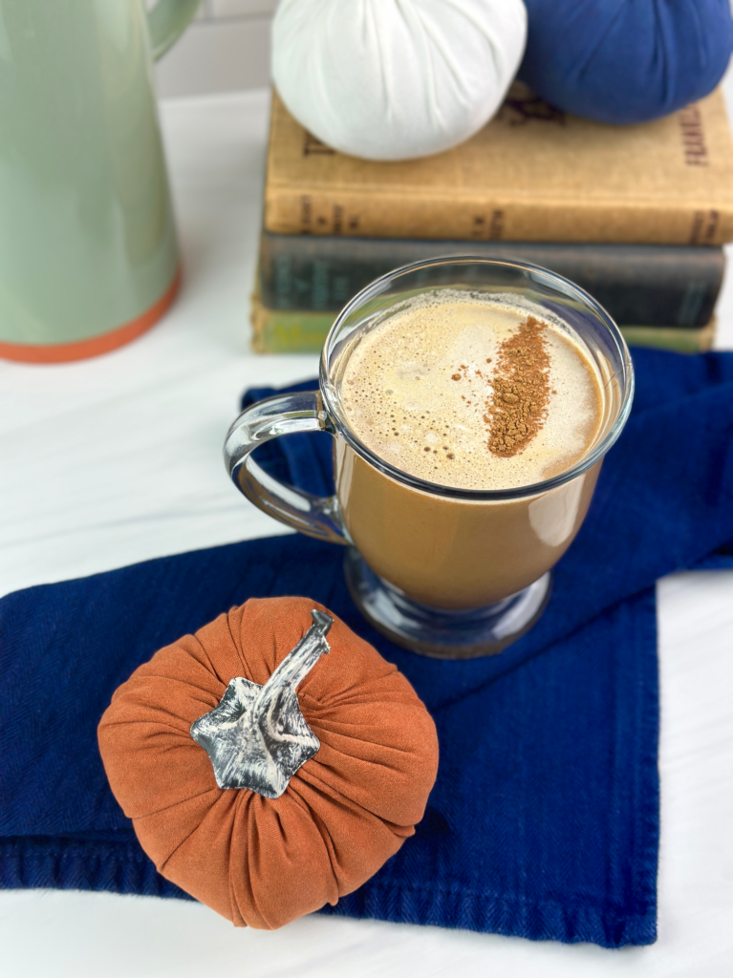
Question: Find which of the orange fabric pumpkin located at (x=316, y=797) and the dark green book cover lies farther from the camera.
Answer: The dark green book cover, by depth.

Question: What's the spatial distance between the green book located at (x=322, y=322) and the dark green book cover located at (x=588, y=266) in inches? Roughly is fine.
Answer: That's roughly 4 in.

Question: How far off is the mug base located at (x=443, y=621) from whoever took this picture in inches? Roughly is fine.
Answer: Close to 21 in.

Question: Compute the depth of the green book located at (x=322, y=322) in camera coordinates. Use inches. Roughly is fine.
Answer: Looks like 24 in.

Question: The milk foam on coffee or pixel (x=143, y=451), farther from camera?
Answer: That would be pixel (x=143, y=451).

Question: i need the depth for the glass mug
Use inches. Roughly is fine.
Answer: 18 in.

